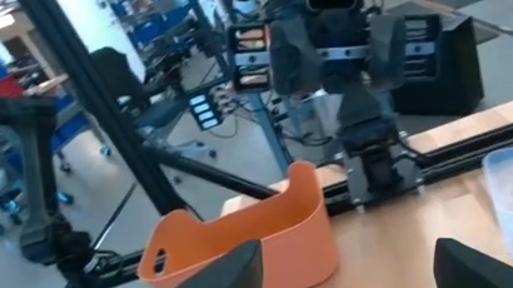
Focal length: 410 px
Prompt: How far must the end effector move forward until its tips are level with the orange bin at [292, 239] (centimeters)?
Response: 36.0cm

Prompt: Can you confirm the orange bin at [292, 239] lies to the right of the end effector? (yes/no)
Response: no

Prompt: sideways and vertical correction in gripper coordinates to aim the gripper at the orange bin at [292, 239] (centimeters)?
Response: 4.1cm left and 18.6cm down

